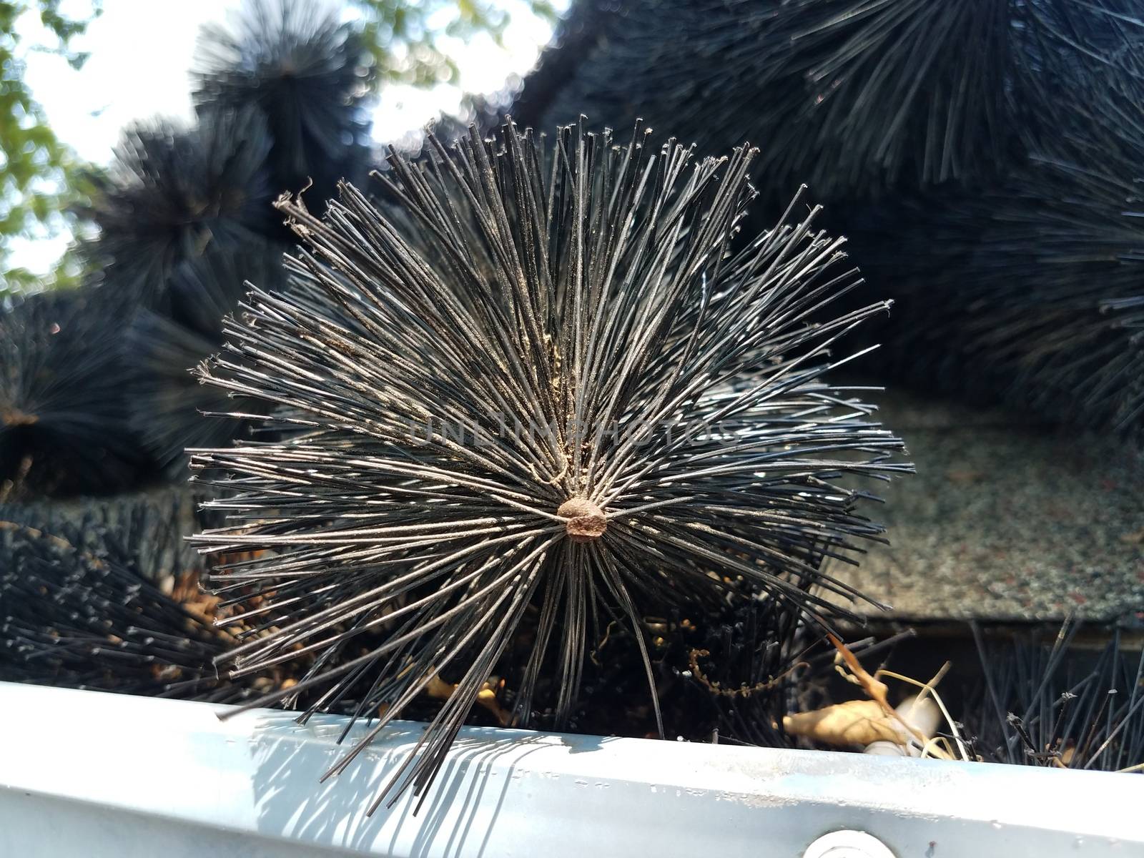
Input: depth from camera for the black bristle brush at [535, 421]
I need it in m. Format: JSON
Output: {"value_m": 0.176}
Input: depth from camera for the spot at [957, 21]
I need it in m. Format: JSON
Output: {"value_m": 0.232}
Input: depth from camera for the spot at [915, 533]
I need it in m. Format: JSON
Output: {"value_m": 0.248}
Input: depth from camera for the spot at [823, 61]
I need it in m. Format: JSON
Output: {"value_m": 0.247}
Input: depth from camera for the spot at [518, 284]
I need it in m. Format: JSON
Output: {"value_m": 0.185}
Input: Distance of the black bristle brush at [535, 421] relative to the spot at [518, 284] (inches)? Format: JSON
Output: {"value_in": 1.0}
